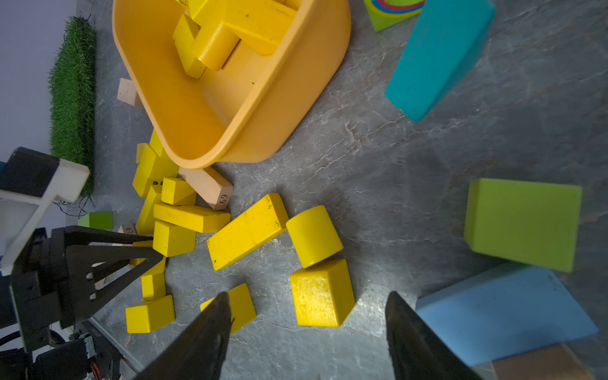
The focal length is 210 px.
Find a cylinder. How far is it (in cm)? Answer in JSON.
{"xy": [314, 235], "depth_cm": 13.6}
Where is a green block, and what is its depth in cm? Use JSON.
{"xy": [523, 224], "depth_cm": 8.5}
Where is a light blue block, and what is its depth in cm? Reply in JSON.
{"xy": [503, 315], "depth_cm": 9.7}
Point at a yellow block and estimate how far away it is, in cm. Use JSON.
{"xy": [322, 292], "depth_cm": 12.7}
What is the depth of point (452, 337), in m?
0.11
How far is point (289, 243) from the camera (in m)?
0.18
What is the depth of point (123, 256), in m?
0.22
